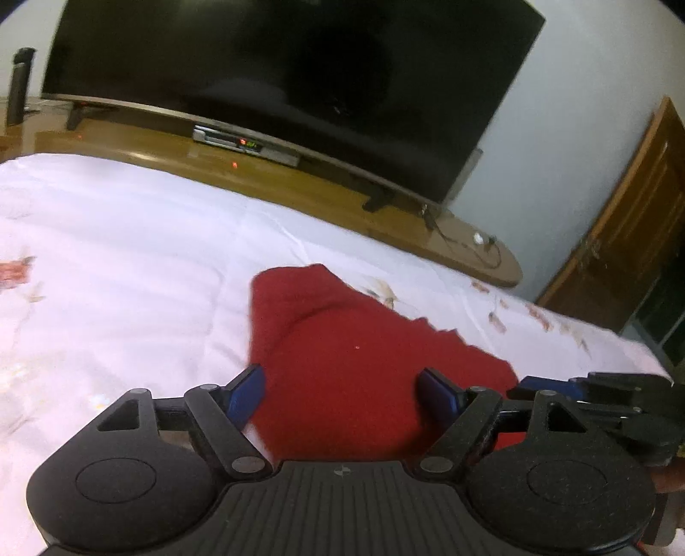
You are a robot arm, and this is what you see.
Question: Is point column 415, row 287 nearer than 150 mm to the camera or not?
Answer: No

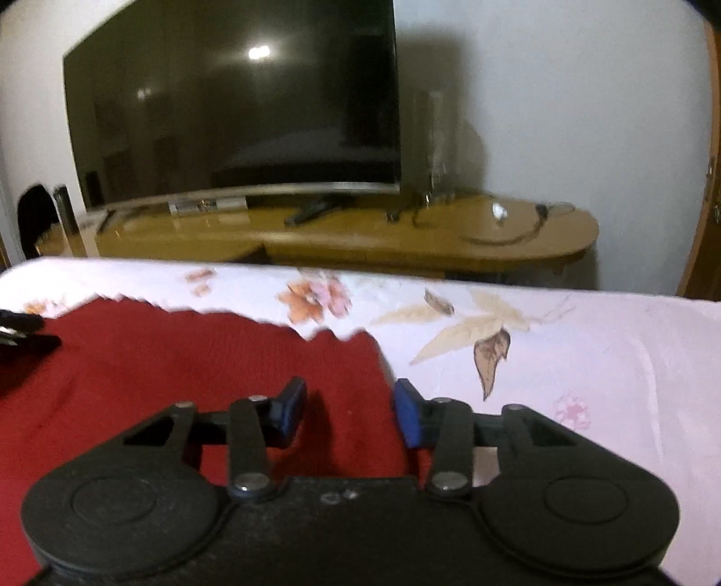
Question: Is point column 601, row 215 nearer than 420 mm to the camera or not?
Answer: No

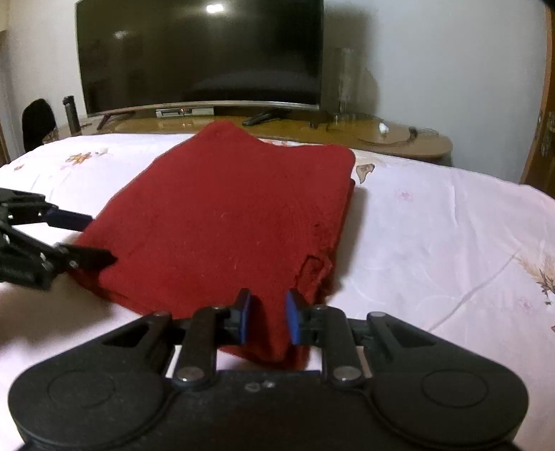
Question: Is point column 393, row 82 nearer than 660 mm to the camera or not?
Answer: No

